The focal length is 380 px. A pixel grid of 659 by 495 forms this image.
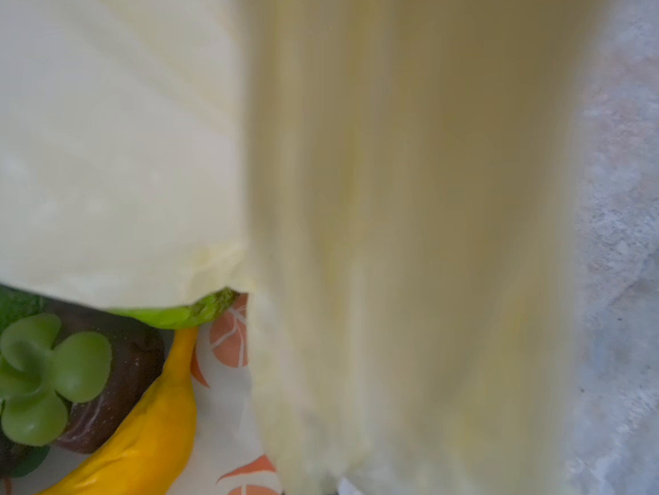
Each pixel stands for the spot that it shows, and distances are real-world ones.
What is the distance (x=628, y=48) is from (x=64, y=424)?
0.961ft

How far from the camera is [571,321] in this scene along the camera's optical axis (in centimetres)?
17.8

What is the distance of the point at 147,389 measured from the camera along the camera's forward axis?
15.0 cm

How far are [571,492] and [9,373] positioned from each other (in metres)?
0.23

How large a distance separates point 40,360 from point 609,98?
0.880 feet

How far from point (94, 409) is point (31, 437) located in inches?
0.78

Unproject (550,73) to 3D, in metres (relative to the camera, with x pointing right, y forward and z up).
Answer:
(0.109, 0.200, 0.080)

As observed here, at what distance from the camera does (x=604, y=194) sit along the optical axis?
188 millimetres

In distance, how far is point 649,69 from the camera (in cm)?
19.8

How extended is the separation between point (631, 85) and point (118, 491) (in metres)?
0.28

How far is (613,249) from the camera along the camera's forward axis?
0.601ft

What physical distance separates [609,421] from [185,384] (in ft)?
0.61

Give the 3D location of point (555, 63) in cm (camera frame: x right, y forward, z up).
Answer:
(11.2, 20.0, 8.4)

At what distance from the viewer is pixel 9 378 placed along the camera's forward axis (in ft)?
0.41

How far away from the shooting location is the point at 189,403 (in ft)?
0.49

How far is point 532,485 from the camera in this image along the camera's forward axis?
16.5 cm

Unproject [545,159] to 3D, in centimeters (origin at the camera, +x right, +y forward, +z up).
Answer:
(10.5, 19.3, 3.9)

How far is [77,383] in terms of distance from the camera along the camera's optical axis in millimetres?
131
